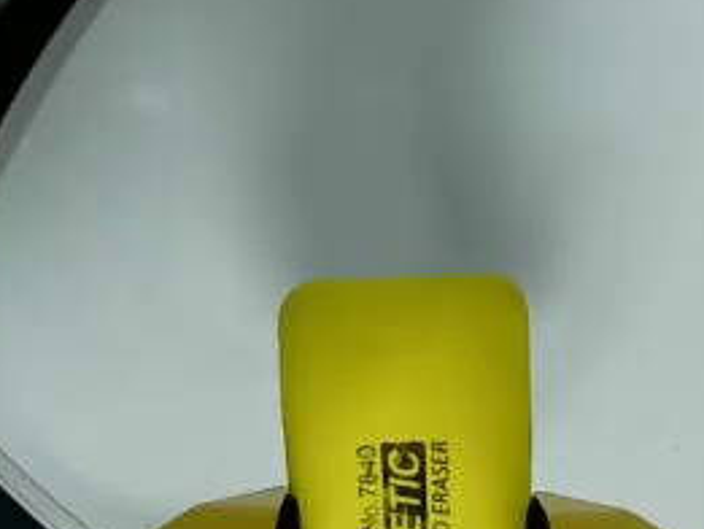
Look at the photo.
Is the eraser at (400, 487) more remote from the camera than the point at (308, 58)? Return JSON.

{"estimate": false}

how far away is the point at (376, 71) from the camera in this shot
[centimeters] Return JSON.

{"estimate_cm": 19.7}

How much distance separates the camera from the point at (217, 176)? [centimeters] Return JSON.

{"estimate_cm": 20.3}

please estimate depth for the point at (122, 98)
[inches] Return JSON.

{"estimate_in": 8.2}

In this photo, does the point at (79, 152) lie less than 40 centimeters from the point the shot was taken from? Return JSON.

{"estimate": true}

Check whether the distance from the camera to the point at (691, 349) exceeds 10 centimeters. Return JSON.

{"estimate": true}

